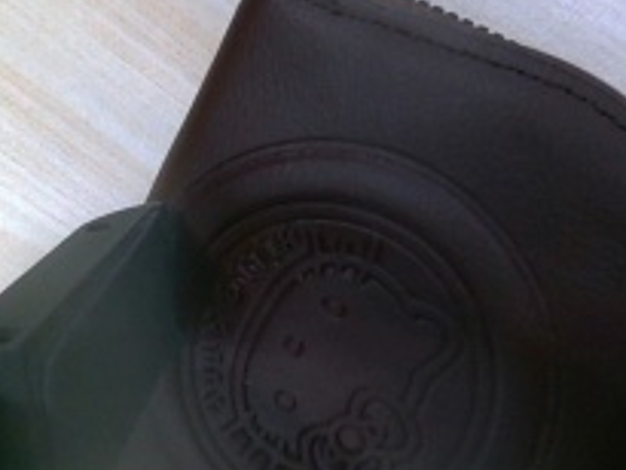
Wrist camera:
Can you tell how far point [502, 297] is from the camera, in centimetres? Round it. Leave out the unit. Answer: 9
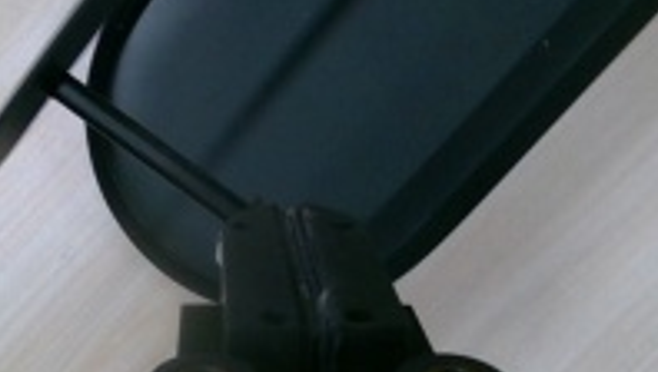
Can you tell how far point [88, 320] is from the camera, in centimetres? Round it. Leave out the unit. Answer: 30
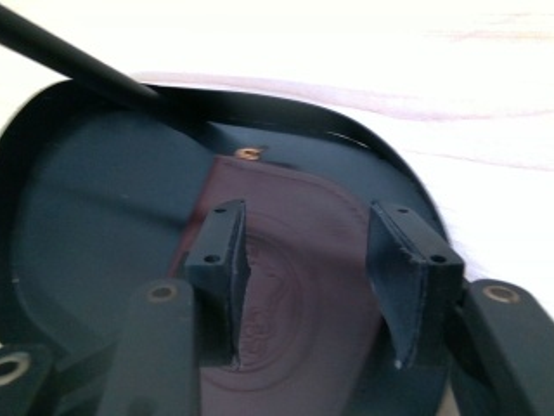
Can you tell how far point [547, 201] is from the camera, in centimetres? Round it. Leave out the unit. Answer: 12
